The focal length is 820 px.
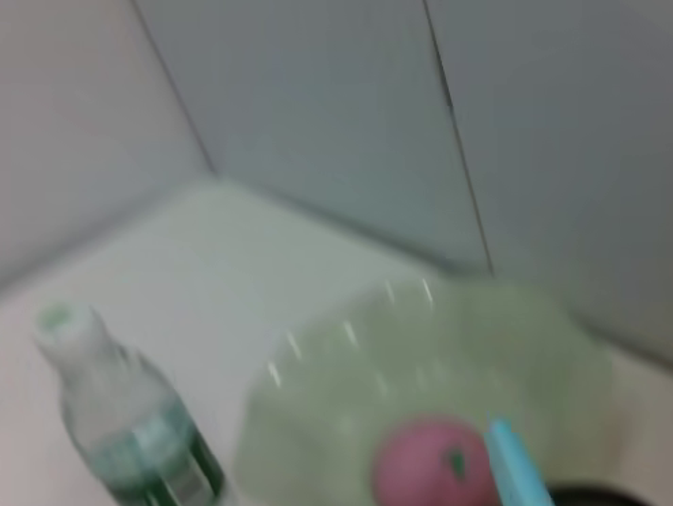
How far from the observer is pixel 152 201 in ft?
2.959

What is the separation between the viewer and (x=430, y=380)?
551mm

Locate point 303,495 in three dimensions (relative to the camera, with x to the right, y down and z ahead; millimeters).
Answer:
(-18, 137, 470)

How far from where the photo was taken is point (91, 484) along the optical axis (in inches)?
22.86

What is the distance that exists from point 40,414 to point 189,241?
22.5 centimetres

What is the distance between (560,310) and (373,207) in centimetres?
23.4

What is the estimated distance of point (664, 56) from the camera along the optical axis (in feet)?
1.284

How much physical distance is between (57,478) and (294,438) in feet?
0.636

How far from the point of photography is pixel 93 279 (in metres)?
0.814

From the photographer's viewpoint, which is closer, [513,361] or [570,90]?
[570,90]

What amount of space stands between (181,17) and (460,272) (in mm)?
346

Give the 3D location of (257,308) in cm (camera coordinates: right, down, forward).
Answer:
(-6.6, 4.6, 69.1)

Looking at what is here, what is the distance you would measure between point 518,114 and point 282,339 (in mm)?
264

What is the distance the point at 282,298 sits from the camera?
69.1 centimetres

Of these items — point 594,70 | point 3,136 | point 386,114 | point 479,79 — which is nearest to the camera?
point 594,70

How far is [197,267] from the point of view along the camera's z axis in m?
0.773

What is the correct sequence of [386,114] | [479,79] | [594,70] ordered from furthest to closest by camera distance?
[386,114] → [479,79] → [594,70]

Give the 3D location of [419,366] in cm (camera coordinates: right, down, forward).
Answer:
(5.6, 7.7, 55.5)

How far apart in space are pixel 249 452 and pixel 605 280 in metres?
0.244

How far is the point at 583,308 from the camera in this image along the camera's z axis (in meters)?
0.551

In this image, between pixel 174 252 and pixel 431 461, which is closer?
pixel 431 461

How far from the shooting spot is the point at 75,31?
795 mm

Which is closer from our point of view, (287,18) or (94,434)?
(94,434)
